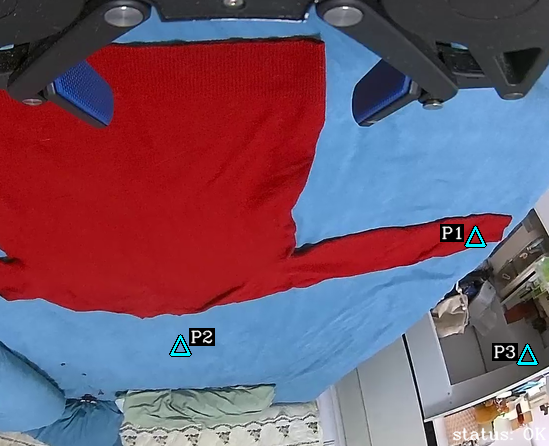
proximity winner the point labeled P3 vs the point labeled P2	the point labeled P2
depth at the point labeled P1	627 mm
